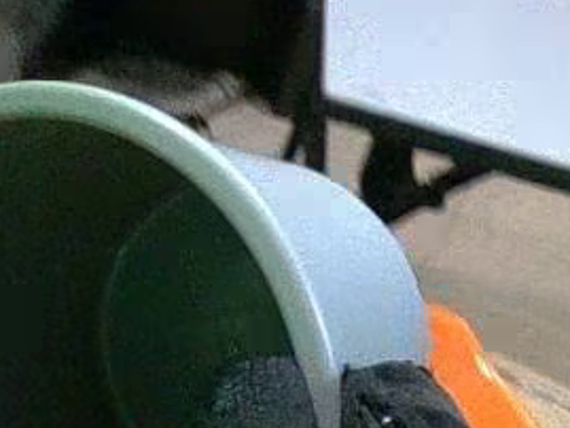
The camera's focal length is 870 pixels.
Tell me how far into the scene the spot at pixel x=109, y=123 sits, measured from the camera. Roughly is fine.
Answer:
Approximately 9 cm.
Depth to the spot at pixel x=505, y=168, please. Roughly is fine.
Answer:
I'd estimate 54 cm.
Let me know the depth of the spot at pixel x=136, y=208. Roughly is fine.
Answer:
Depth: 16 cm.
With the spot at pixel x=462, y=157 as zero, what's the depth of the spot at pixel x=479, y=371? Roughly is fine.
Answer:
Roughly -30 cm.
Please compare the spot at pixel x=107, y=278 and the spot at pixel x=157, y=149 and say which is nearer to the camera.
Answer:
The nearer one is the spot at pixel x=157, y=149.
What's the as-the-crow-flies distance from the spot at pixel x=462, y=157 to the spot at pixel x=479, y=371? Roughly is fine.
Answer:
31 cm
